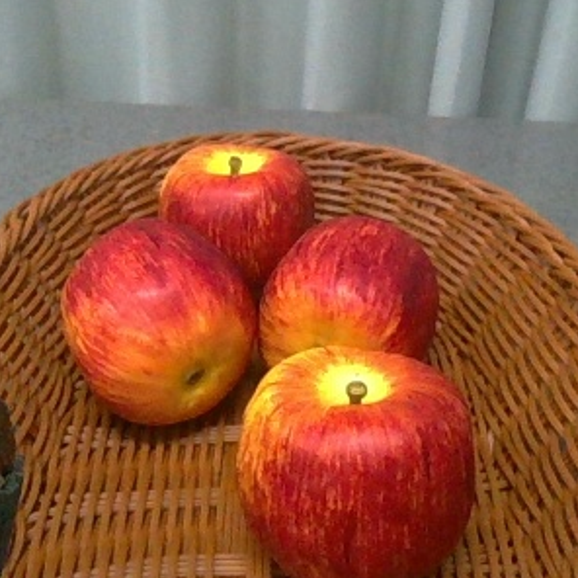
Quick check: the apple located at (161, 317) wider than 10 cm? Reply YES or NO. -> NO
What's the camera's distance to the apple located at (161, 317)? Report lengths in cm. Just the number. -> 26.2
